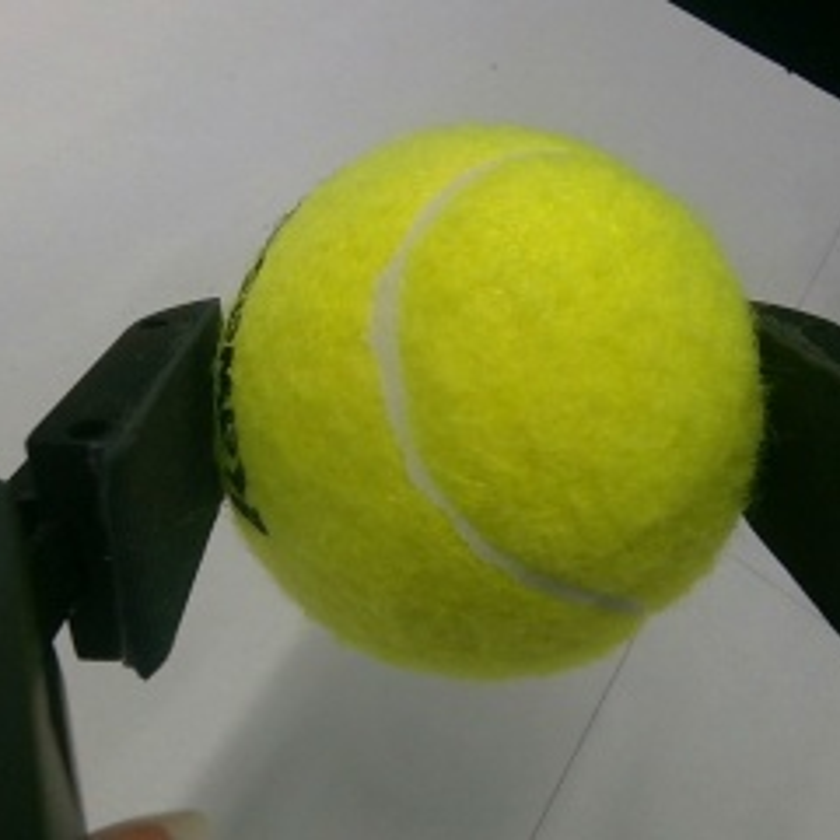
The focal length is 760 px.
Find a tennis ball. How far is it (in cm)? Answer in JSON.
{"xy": [491, 390], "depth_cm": 7.9}
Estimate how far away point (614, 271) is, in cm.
8.3
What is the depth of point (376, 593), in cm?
8.6
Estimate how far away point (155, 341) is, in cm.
9.6
